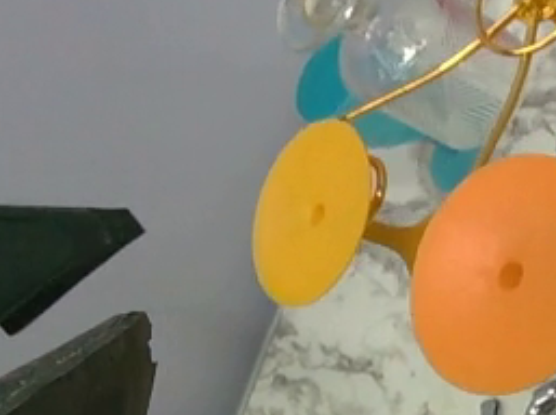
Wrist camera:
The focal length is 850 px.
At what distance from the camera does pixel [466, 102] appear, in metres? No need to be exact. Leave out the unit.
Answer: 0.40
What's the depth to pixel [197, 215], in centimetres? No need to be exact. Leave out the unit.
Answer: 92
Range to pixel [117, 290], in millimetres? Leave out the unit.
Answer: 888
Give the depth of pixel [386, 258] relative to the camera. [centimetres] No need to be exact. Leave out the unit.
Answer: 82
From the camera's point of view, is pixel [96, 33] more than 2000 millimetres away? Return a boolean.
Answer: False
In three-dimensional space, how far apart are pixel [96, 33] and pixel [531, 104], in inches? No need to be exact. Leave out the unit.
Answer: 16
